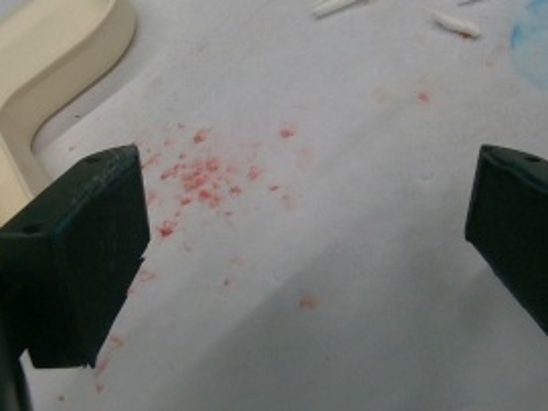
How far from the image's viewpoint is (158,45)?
0.626 feet

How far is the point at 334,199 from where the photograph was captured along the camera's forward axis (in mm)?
130

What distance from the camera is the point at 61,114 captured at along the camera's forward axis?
0.19m

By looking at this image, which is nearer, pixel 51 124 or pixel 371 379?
pixel 371 379

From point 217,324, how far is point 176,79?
102 millimetres

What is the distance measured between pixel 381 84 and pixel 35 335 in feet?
0.40

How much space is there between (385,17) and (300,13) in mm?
35

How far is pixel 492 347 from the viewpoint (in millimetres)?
100

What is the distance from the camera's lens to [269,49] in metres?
0.17

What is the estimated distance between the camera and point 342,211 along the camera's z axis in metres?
0.13

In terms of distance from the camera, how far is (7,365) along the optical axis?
53 mm

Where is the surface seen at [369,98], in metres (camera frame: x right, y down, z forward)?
(0.032, -0.036, 0.144)

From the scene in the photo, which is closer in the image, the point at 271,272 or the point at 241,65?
the point at 271,272

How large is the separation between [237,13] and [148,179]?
0.08 meters

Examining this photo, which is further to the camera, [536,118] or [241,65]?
[241,65]

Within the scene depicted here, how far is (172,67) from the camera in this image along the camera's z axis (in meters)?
0.18

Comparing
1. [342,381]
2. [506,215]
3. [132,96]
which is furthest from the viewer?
[132,96]

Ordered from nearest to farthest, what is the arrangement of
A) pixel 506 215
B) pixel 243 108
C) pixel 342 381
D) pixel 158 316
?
1. pixel 506 215
2. pixel 342 381
3. pixel 158 316
4. pixel 243 108

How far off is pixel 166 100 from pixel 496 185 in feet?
0.42

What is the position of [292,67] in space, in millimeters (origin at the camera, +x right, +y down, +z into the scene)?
(7, -51, 161)

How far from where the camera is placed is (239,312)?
12.2 cm

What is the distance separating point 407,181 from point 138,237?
7.5 centimetres

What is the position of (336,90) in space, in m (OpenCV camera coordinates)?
(0.022, -0.040, 0.150)
